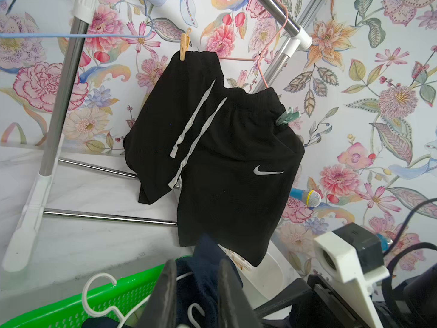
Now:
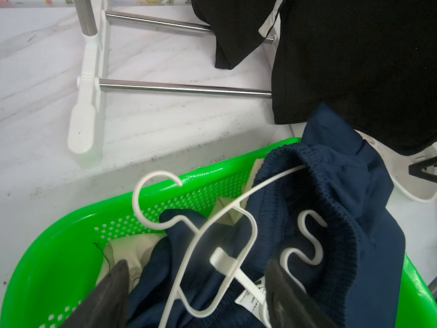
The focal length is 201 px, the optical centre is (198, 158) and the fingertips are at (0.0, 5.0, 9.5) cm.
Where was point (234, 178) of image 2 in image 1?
[148, 286]
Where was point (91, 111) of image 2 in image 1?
[31, 235]
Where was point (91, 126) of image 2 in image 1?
[30, 247]
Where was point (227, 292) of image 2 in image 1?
out of view
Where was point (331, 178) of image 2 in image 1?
[207, 280]
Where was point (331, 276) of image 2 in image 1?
out of view
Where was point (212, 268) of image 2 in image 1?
out of view
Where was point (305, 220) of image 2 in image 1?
[191, 310]
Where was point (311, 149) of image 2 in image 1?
[195, 260]
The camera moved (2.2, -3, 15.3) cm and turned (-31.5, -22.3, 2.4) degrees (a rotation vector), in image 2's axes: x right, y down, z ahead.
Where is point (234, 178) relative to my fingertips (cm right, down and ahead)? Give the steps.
Same point in image 1: (148, 286)
Lens distortion: small, but non-square pixels can throw off triangulation
Depth by eye ≈ 24.8 cm
Right of the camera ≈ 4.5 cm
Down from the camera ≈ 2.3 cm
Offset = (right, down, depth) − fingertips = (4.5, 2.3, 24.8) − (0.0, 5.0, 9.5) = (4.5, -2.7, 15.3) cm
Would closing now pinch that exact spot? no
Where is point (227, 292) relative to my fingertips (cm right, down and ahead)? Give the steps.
Same point in image 1: out of view, so can't triangulate
Depth by eye ≈ 16.7 cm
Right of the camera ≈ 2.5 cm
Down from the camera ≈ 10.4 cm
Offset = (right, down, depth) − fingertips = (2.5, 10.4, 16.7) − (0.0, 5.0, 9.5) = (2.5, 5.4, 7.2) cm
Would closing now pinch that exact spot? no
